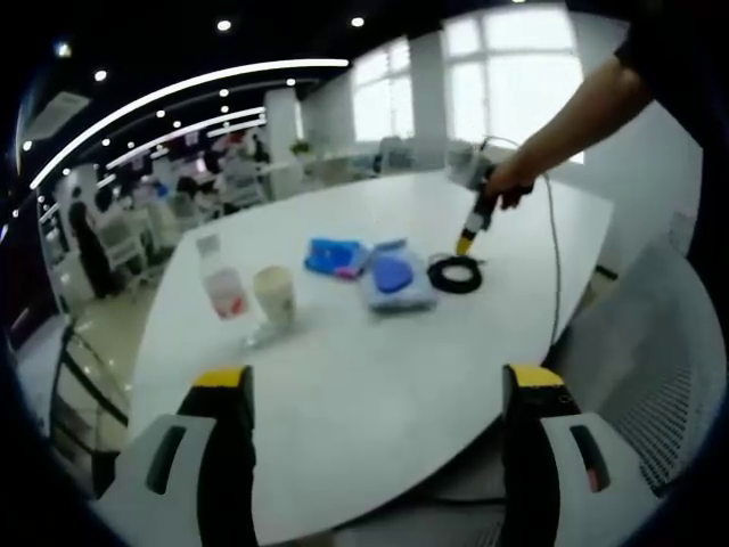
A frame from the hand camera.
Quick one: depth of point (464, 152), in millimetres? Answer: The depth is 326 mm.
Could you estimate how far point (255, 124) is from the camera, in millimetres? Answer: It's 4644 mm away.
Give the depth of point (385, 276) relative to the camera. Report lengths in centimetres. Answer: It's 44.0 cm away.
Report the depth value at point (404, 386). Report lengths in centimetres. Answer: Somewhere near 25.6 cm.
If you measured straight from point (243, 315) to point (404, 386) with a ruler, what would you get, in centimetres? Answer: approx 23.0 cm
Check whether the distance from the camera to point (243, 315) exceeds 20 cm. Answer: Yes.
